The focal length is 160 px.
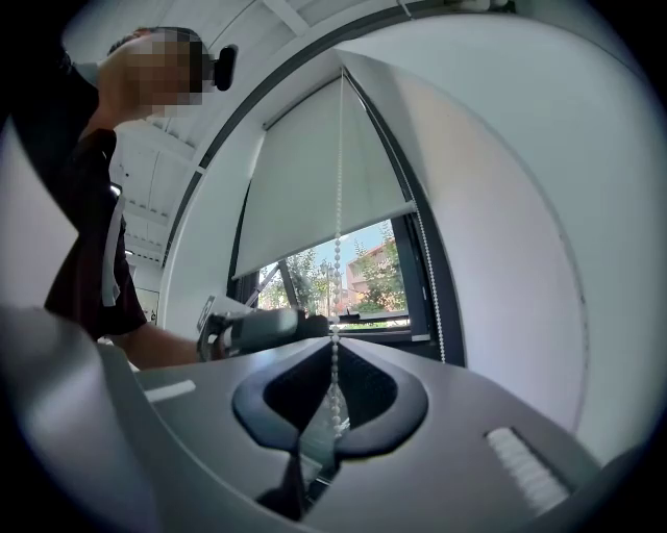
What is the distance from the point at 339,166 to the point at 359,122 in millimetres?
213

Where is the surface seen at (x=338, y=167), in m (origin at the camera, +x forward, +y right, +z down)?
(0.429, -0.004, -0.292)

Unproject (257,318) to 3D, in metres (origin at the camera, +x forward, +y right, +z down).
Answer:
(0.136, -0.077, 0.051)

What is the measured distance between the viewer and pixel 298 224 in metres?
0.46

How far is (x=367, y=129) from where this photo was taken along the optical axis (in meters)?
0.41

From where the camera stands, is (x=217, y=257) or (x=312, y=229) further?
(x=217, y=257)

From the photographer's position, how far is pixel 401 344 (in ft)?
0.86

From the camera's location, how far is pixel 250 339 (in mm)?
127

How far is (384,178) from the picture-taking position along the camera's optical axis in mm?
344

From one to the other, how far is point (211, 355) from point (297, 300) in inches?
26.03

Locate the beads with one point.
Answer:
(337, 260)

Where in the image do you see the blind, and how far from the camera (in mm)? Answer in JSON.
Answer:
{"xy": [312, 176], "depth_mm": 481}

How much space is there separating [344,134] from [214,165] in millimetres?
645

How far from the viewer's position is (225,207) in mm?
623

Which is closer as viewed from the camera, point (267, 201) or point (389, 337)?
point (389, 337)

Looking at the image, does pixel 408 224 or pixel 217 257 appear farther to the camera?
pixel 217 257

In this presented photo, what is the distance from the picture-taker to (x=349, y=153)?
0.42 meters

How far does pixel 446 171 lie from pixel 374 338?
35.7cm

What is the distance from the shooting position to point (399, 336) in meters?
0.27
